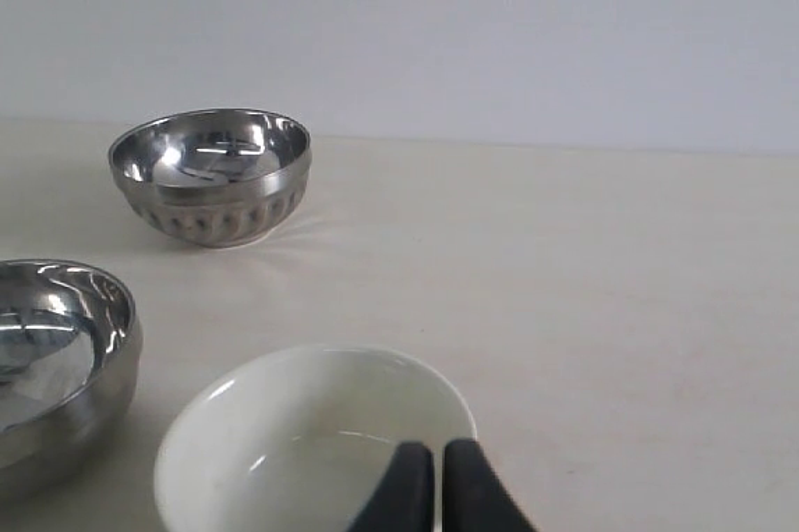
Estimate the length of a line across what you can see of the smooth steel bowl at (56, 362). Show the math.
Actual size ≈ 10.8 cm
Edges: (71, 261), (71, 474)
Size in pixels = 474 - 261 = 213 px
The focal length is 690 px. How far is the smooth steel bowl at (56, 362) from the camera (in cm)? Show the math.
Depth = focal length · actual size / size in pixels = 690 · 10.8 / 213 = 35.0 cm
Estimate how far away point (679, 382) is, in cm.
39.8
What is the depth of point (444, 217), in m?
0.551
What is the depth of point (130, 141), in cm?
50.5
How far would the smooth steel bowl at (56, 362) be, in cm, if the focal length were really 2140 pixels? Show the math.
Depth = focal length · actual size / size in pixels = 2140 · 10.8 / 213 = 108.5 cm
